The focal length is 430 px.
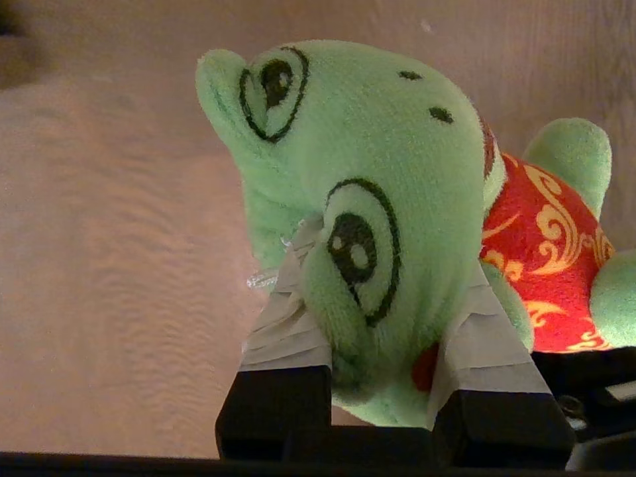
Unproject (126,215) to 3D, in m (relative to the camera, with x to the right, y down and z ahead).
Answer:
(-0.225, -0.027, 0.515)

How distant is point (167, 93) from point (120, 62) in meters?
0.053

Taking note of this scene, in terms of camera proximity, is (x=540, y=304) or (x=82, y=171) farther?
(x=82, y=171)

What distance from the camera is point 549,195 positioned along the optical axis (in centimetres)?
13.9

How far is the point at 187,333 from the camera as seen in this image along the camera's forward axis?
1.950ft

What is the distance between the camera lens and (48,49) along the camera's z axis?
436 millimetres

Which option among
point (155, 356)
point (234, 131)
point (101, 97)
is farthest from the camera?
point (155, 356)

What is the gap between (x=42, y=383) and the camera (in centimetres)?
60.9

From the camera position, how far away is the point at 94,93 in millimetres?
457

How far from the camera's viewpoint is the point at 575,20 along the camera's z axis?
48.3 cm

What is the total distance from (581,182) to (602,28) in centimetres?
46.3

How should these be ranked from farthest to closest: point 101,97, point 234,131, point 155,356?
point 155,356
point 101,97
point 234,131

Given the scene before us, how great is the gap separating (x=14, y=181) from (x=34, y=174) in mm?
23

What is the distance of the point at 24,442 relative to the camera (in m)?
0.657

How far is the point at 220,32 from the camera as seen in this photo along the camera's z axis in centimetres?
44.6

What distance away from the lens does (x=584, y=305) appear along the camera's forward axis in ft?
0.458

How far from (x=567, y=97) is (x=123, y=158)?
0.530 m

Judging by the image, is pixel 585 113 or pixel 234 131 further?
pixel 585 113

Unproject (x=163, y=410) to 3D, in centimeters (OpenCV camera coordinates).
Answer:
(-23.3, 26.0, 65.3)

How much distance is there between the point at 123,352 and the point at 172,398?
0.106 m

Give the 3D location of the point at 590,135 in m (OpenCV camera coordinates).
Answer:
(0.104, -0.039, 0.161)

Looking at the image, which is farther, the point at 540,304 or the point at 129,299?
the point at 129,299

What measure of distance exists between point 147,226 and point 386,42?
0.347 metres
